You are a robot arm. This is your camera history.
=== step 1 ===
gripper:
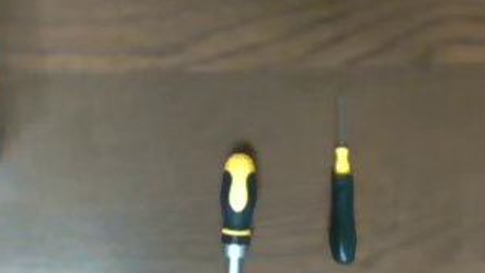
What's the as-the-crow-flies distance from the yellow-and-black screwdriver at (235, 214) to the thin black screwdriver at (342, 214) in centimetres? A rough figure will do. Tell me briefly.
9 centimetres
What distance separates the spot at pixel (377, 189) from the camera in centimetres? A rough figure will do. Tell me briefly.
Approximately 48 centimetres.
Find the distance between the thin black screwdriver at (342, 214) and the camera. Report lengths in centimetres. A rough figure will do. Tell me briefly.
Around 46 centimetres.
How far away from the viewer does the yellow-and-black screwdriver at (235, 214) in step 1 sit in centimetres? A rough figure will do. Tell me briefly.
The camera is 43 centimetres from the yellow-and-black screwdriver at (235, 214) in step 1.
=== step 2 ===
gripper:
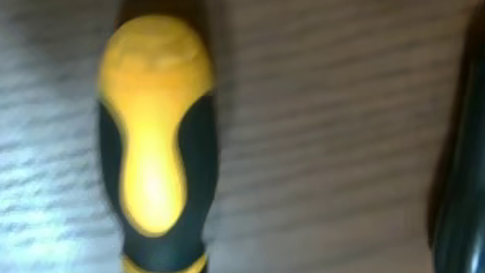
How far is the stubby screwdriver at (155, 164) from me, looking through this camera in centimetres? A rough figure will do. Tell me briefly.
Maybe 12 centimetres.
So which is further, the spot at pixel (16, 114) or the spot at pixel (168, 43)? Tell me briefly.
The spot at pixel (16, 114) is the farther one.
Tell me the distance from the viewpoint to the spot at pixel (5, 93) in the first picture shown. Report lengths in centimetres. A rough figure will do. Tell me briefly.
Close to 44 centimetres.
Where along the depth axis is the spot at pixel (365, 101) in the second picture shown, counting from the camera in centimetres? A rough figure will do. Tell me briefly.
Depth: 15 centimetres.
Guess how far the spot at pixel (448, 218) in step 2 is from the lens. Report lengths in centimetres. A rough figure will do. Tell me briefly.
Approximately 16 centimetres.
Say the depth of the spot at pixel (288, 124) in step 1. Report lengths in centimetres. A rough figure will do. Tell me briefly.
Maybe 48 centimetres.
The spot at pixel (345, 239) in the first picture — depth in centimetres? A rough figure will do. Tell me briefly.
About 45 centimetres from the camera.
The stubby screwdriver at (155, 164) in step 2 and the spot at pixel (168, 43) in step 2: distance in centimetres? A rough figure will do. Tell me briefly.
roughly 3 centimetres
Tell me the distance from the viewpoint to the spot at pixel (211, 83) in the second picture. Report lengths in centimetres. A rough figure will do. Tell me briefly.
12 centimetres or so.
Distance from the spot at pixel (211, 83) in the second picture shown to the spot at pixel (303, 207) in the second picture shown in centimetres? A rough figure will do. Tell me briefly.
~6 centimetres
